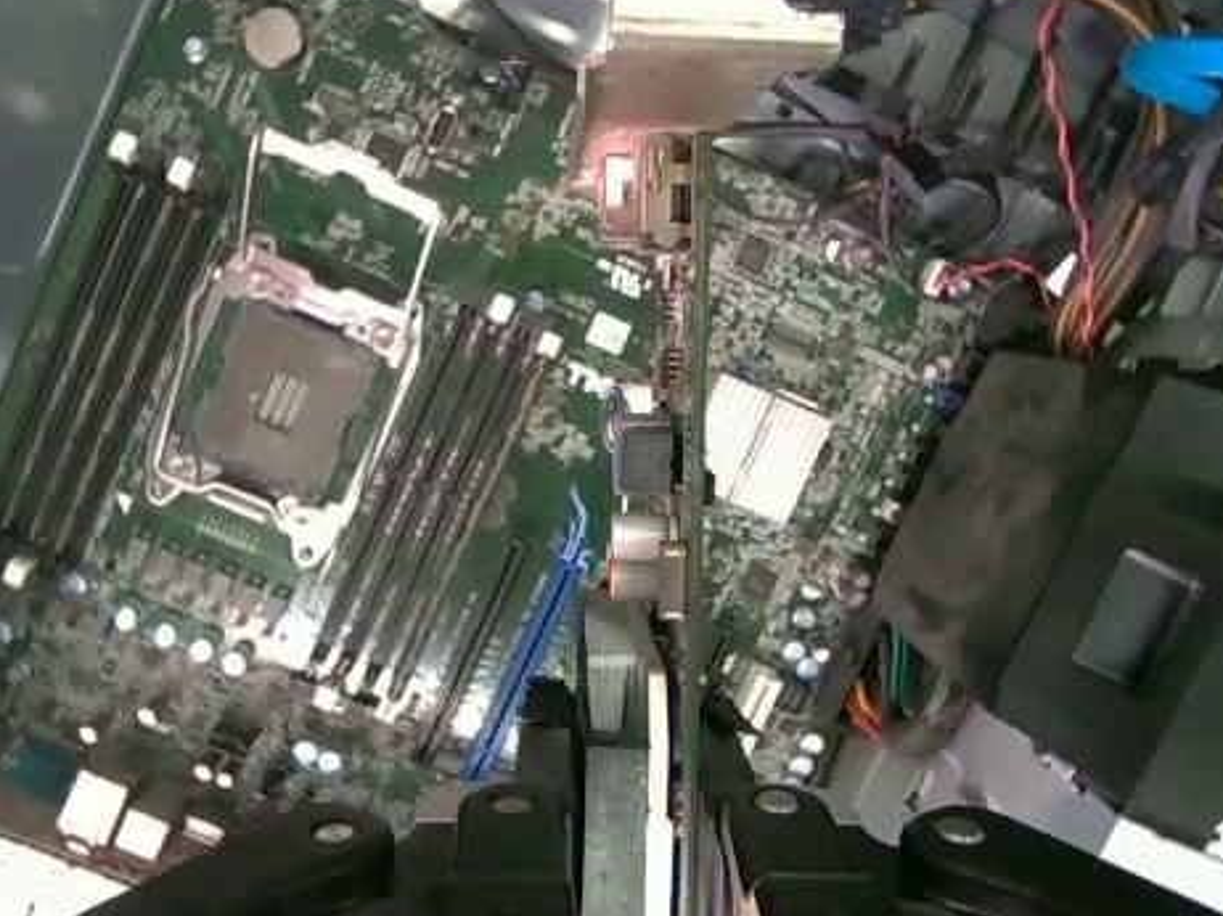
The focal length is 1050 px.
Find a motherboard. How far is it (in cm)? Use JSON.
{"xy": [287, 506], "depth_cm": 36.9}
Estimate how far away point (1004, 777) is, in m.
0.290
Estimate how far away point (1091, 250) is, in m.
0.287
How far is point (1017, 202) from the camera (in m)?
0.362
